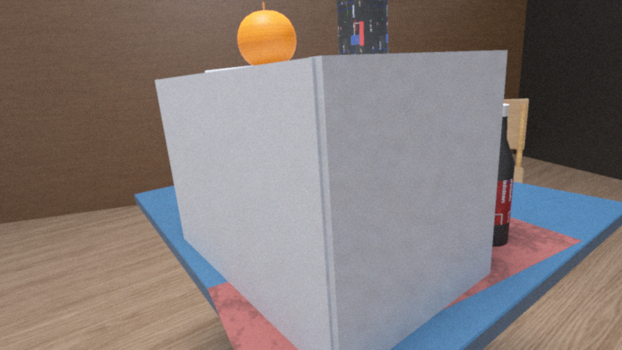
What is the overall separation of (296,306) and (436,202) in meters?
0.192

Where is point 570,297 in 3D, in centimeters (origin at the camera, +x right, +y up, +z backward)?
(118.5, -56.0, -158.9)

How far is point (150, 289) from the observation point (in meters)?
1.891

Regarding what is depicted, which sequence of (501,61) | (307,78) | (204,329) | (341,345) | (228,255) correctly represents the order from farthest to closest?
(204,329)
(228,255)
(501,61)
(341,345)
(307,78)

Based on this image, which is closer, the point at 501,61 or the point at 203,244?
the point at 501,61

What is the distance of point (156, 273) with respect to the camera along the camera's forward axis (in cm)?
205.0

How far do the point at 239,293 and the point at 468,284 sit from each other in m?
0.321

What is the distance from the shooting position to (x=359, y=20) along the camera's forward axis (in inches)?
15.68

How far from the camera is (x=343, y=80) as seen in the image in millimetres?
275

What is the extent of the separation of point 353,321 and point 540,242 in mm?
427

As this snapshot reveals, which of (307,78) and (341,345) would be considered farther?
(341,345)

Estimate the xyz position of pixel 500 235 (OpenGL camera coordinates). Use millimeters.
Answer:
(312, -99, -574)

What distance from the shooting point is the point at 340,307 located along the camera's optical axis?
319mm

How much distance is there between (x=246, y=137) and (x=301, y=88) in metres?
0.121

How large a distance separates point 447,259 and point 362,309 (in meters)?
0.146

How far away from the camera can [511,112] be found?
1.976 metres

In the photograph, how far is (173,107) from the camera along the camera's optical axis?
0.562 m

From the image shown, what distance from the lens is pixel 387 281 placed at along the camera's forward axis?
35.7cm

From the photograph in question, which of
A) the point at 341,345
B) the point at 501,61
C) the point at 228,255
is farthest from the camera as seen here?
the point at 228,255

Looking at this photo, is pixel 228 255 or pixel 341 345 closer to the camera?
pixel 341 345

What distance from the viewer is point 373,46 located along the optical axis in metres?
0.406

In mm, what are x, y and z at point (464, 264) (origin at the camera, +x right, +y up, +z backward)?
(200, -117, -454)

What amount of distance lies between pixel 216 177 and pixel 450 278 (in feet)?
1.089
